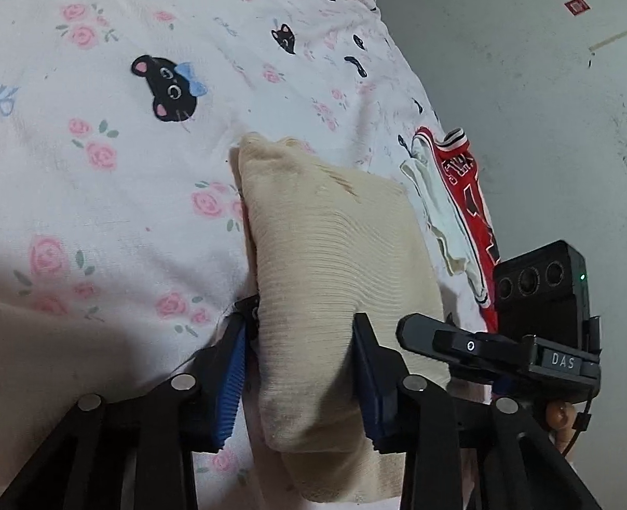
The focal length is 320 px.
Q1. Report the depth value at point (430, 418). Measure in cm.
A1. 6.5

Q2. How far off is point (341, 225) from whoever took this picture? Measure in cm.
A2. 13.0

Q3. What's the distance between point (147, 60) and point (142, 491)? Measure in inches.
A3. 5.6

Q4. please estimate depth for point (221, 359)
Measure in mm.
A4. 85

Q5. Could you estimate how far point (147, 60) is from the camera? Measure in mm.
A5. 99

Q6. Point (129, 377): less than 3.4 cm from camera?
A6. no

